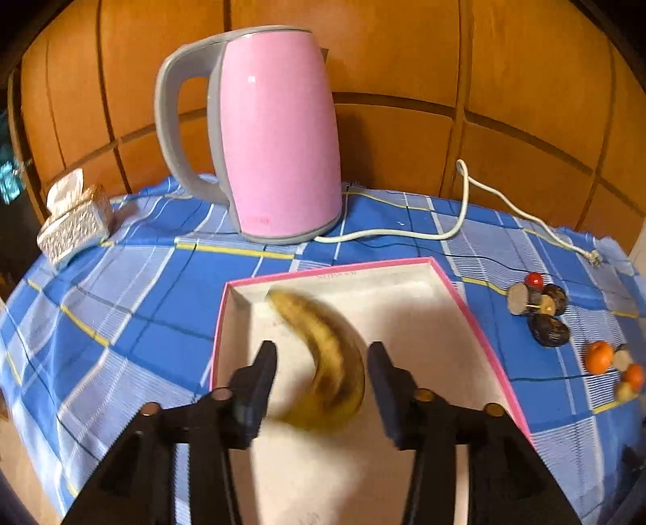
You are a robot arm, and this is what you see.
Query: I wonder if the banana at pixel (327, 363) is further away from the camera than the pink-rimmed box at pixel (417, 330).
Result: No.
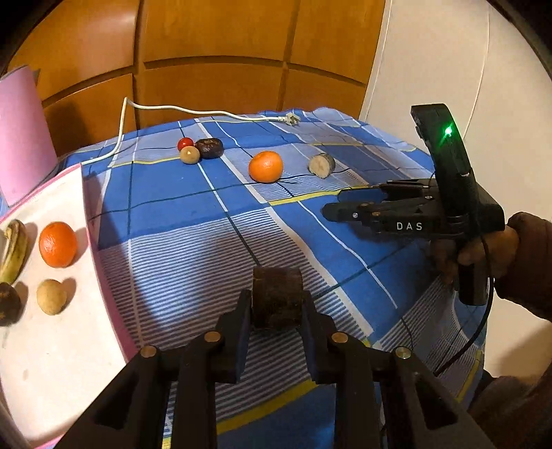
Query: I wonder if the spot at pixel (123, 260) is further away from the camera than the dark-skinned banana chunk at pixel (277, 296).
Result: Yes.
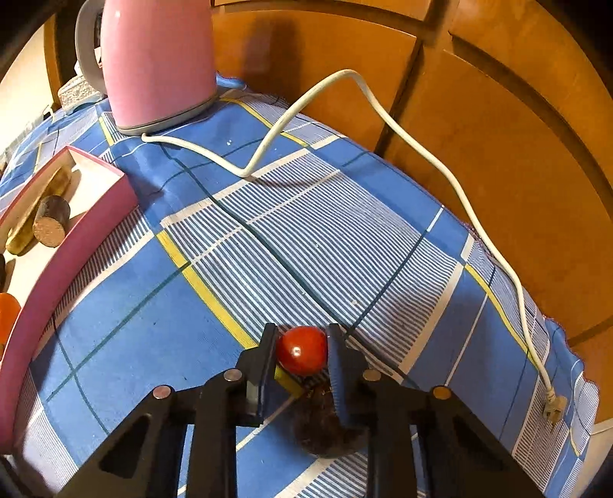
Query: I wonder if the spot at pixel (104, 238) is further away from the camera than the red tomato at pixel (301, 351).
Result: Yes.
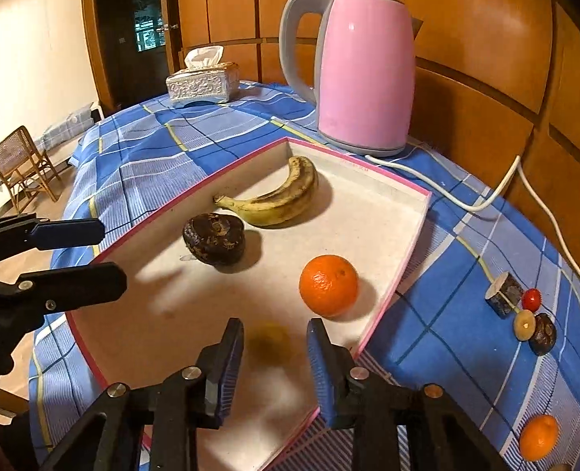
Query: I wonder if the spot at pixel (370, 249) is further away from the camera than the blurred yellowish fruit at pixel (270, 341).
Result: Yes.
